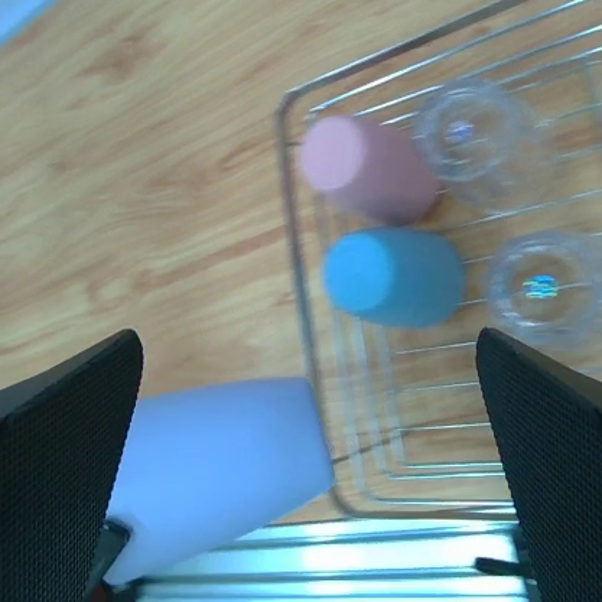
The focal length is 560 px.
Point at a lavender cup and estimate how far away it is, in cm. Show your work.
Location: (227, 467)
Edge pixels: (183, 390), (225, 543)
Apparent size = sqrt((225 - 183)**2 + (543 - 390)**2) = 159 px
Physical size ~ 7.0 cm
Depth = focal length * physical size / apparent size = 560 * 7.0 / 159 = 24.7 cm
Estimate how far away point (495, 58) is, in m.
0.454
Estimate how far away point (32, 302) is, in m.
0.747
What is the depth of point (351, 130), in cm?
36.4
